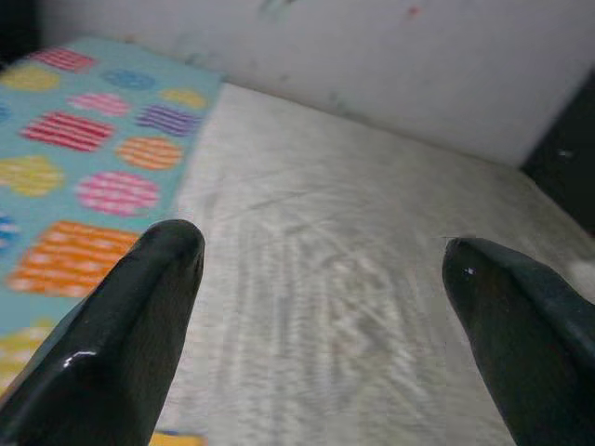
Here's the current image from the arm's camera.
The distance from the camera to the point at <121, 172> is 68.6 cm.
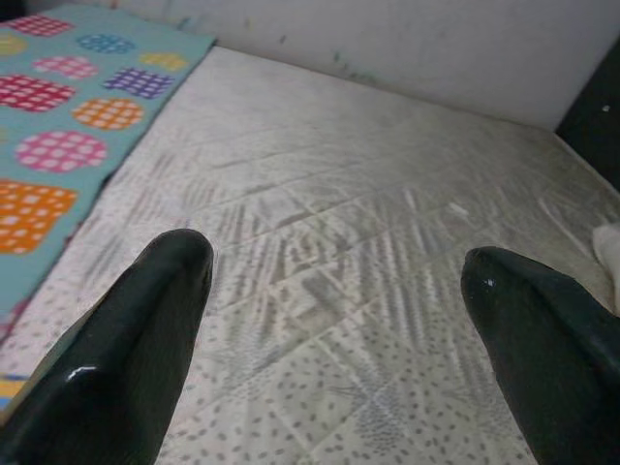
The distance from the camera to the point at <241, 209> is 63.6 cm.
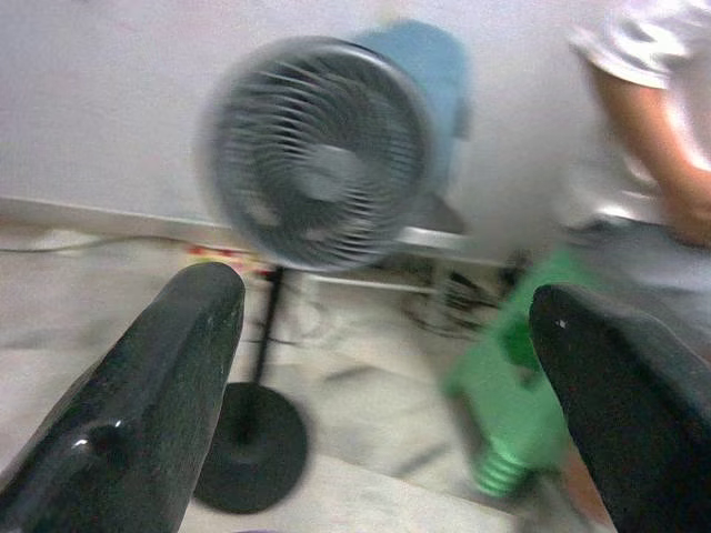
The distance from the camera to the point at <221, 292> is 8.4 cm.
